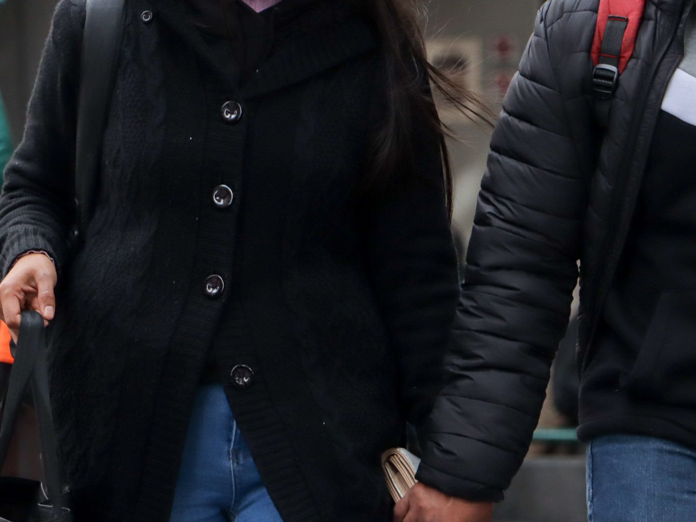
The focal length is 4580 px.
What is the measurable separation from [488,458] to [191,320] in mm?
508

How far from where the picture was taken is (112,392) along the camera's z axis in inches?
264

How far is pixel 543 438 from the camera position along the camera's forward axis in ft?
67.8

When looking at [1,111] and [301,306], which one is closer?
[301,306]

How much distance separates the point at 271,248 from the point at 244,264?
53mm

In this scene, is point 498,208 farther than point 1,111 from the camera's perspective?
No

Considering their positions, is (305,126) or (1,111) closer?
(305,126)

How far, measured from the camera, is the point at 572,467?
2012cm

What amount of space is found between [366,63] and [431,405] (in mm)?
540

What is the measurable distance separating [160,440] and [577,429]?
26.3 inches

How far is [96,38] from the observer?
6891 mm

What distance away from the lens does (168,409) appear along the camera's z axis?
6620mm

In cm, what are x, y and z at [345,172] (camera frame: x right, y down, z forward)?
(0, -13, 684)

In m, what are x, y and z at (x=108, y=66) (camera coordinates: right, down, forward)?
(-0.36, -0.29, 6.86)

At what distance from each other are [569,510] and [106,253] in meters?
13.7

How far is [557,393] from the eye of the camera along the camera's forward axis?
875 centimetres

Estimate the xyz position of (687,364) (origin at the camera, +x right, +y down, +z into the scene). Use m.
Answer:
(0.49, 0.15, 6.62)

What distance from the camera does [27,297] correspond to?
21.9 feet

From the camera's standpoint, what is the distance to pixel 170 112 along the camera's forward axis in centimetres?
680

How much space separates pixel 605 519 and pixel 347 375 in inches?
17.3

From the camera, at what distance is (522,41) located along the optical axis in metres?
36.5
